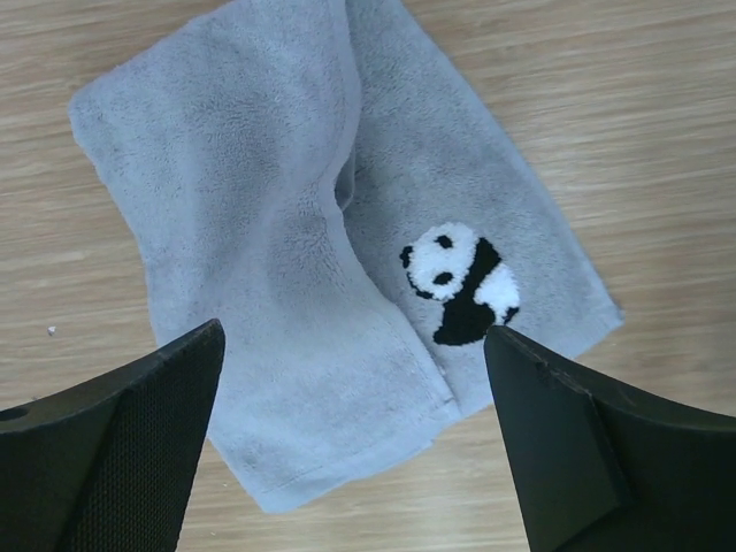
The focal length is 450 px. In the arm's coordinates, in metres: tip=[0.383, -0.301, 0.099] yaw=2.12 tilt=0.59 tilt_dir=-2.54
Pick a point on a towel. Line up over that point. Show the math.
Towel: pixel (458, 235)
Going straight down, the gripper lands at: (365, 275)
Gap right in the picture: about 0.045 m
Gap up in the picture: about 0.017 m
Picture right, in the arm's axes = (cos(yaw), sin(yaw)) = (cos(2.12), sin(2.12)) = (-0.522, 0.853)
Picture up, in the arm's axes = (-sin(yaw), cos(yaw)) = (-0.853, -0.522)
Move = gap right * picture right + gap up * picture up = 0.045 * (-0.522, 0.853) + 0.017 * (-0.853, -0.522) = (-0.038, 0.030) m
Goal = tip + move = (0.383, -0.301) + (-0.038, 0.030) = (0.345, -0.271) m
Length of the move = sqrt((-0.038)^2 + 0.030^2) = 0.048 m
Lined up to begin with (within 0.02 m)? 0.048 >= 0.02, so no
